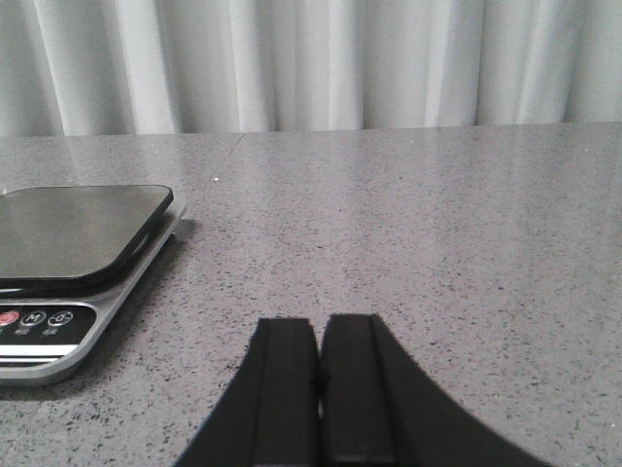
1. i need the depth for pixel (46,428)
[inches]
Approximately 8.6 inches.
2. Checking: how far is pixel (292,300) from my camera right now, in inches?
Depth: 11.9 inches.
3. How big is the depth gap between pixel (451,197) and pixel (82,399), in inches?
8.3 inches.
